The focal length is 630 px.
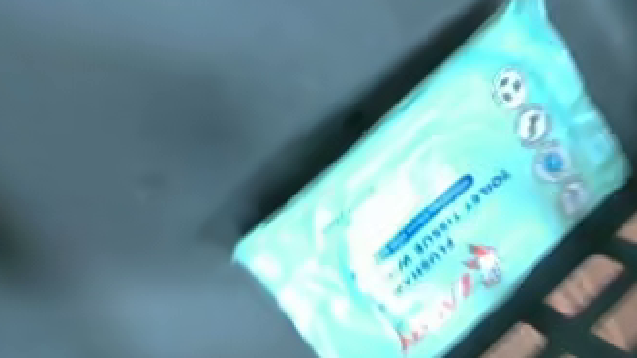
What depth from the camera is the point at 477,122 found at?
20.5 centimetres

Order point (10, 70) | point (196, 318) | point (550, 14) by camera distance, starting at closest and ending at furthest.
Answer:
point (10, 70) → point (196, 318) → point (550, 14)

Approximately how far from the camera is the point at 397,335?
20.8 cm

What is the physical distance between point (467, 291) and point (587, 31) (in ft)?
0.351

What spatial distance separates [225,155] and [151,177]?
24 millimetres

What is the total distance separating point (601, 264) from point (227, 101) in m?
0.140

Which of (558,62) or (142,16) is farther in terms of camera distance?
(558,62)

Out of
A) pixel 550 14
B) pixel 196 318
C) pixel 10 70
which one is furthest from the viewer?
pixel 550 14

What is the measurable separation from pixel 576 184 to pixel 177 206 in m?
0.138

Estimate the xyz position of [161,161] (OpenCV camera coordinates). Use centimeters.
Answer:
(-5.0, -0.6, 19.9)

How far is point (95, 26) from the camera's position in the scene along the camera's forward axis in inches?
7.39

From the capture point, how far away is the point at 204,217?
205 millimetres

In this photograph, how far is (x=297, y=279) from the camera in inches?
8.02

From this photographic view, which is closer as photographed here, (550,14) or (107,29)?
(107,29)

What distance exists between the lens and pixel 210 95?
0.201 m

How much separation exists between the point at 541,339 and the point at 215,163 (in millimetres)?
122

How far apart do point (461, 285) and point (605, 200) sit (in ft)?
0.221

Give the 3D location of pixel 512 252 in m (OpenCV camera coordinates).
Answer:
(0.066, 0.025, 0.215)

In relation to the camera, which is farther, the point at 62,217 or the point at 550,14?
the point at 550,14

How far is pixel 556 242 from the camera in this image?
0.727 feet

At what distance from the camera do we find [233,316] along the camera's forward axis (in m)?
0.211

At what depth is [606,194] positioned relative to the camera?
0.758ft

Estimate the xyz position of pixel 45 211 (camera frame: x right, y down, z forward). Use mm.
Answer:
(-84, 10, 191)
